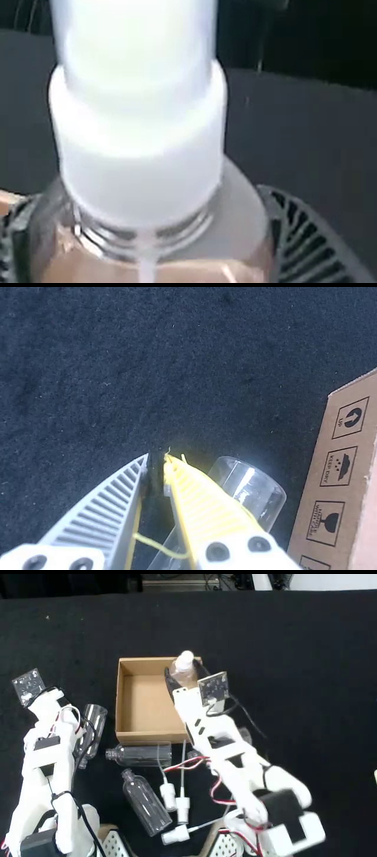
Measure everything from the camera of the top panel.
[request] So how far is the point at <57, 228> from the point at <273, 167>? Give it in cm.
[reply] roughly 21cm
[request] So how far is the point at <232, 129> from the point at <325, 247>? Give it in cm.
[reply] roughly 23cm
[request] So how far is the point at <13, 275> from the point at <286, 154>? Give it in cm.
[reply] roughly 23cm
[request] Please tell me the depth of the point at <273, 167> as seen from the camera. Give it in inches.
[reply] roughly 12in
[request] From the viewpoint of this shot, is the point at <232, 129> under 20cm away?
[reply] no
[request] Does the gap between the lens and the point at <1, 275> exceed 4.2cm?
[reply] yes
